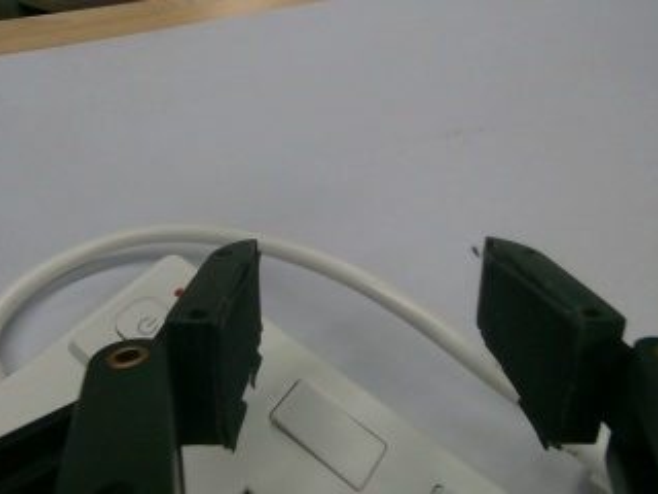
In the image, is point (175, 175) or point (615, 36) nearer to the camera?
point (175, 175)

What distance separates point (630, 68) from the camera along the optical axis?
0.32 metres

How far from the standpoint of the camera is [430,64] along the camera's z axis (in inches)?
11.73

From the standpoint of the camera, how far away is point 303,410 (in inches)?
4.71

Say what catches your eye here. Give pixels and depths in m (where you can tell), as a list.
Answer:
- strip (330, 433): 0.116 m
- cable (93, 252)

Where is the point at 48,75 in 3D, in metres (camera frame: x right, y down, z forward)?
(-0.161, -0.098, 0.252)

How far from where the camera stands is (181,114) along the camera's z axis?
23.9 cm

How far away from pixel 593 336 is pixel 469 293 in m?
0.11

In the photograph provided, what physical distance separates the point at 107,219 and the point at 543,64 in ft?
0.97

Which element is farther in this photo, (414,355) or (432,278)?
(432,278)

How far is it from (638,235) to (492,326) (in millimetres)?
164

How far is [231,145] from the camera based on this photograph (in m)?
0.23

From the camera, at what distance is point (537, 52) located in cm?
32.3

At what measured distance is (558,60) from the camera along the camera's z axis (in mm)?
318

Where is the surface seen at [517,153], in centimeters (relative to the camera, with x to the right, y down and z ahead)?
(10.2, -5.1, 24.3)

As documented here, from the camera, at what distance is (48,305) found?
0.16 metres

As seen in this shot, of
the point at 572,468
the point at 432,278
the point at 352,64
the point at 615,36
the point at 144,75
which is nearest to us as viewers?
the point at 572,468

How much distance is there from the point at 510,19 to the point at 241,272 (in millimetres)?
368
